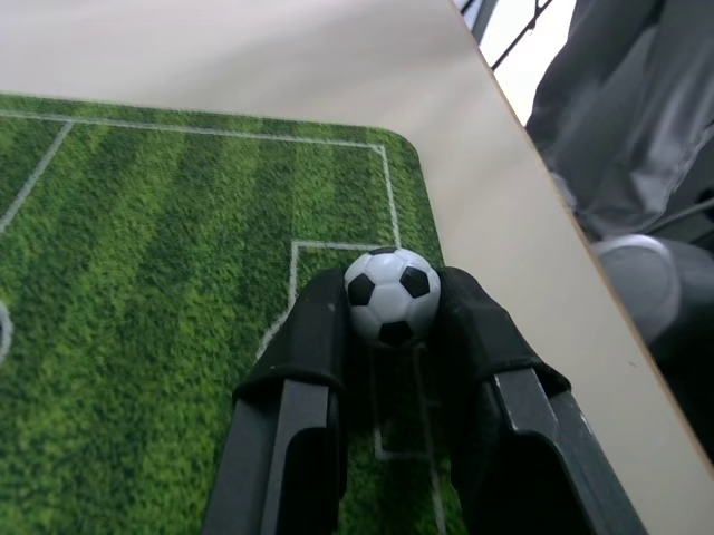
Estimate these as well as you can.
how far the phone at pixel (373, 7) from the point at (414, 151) I can't answer that: there isn't a phone in the photo.
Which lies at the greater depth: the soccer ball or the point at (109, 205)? The point at (109, 205), it's more distant.
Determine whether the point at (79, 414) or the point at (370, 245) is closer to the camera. The closer one is the point at (79, 414).
